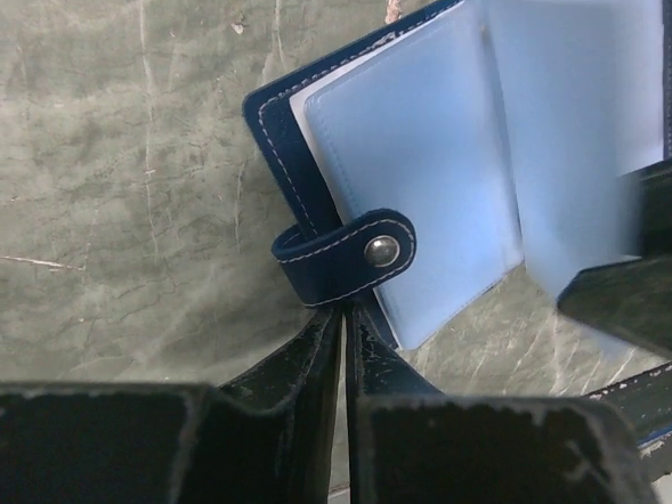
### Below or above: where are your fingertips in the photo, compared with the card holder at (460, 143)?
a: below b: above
a

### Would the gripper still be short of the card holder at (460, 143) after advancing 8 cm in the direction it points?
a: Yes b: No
b

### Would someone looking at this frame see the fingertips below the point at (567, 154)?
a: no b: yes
b

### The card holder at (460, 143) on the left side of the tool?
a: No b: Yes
a

